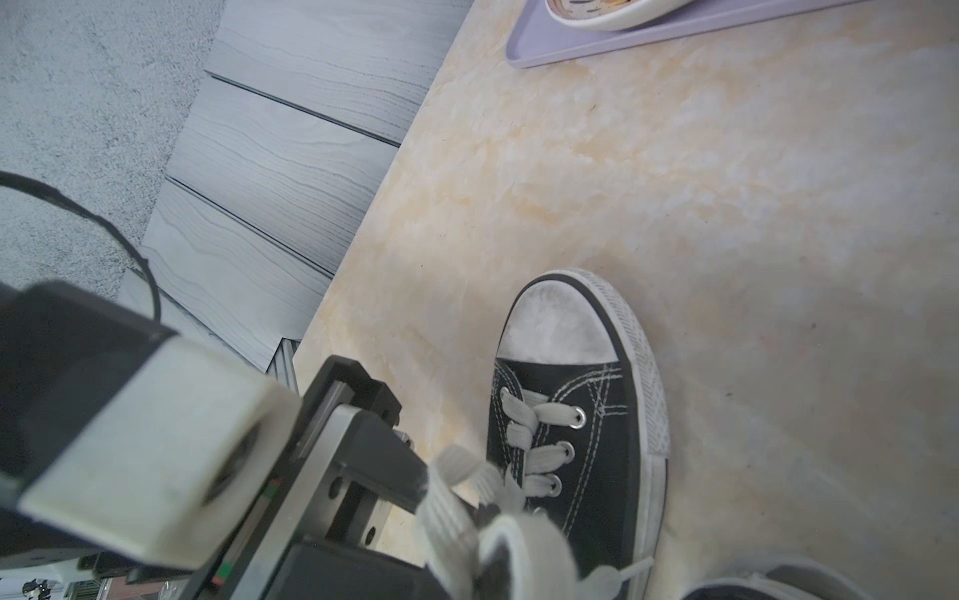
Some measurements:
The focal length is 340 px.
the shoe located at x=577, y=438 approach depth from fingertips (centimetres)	5
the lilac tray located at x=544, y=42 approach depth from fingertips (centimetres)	31
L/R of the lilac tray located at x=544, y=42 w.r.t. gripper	right
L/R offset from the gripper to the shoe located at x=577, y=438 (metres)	right: 0.05
